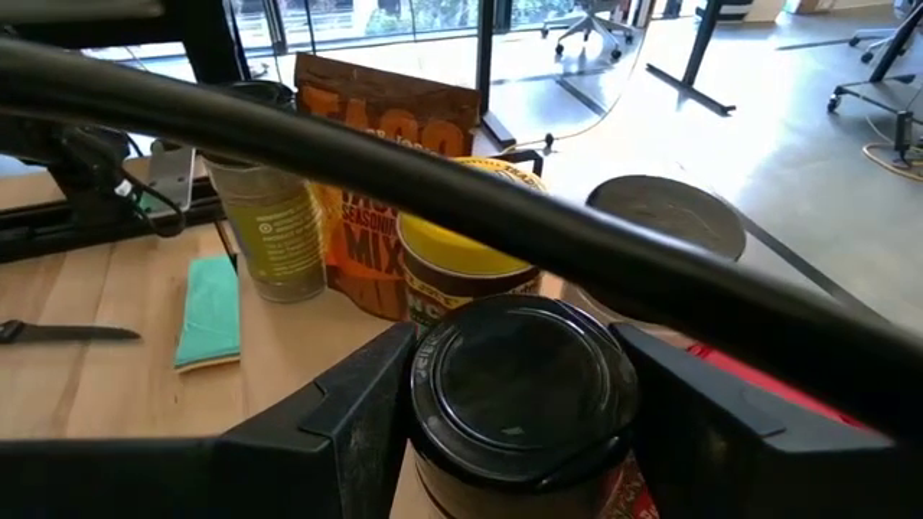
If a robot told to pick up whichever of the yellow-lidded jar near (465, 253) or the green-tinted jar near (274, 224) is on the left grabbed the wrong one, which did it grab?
The yellow-lidded jar
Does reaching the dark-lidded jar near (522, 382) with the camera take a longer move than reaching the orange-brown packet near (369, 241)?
No
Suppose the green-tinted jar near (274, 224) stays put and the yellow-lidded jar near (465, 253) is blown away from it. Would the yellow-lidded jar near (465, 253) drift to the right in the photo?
Yes
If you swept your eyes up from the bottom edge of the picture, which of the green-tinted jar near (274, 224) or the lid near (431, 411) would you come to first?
The lid
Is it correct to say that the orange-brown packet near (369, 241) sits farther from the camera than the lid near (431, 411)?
Yes
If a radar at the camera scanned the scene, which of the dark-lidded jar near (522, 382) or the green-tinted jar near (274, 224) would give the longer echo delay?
The green-tinted jar
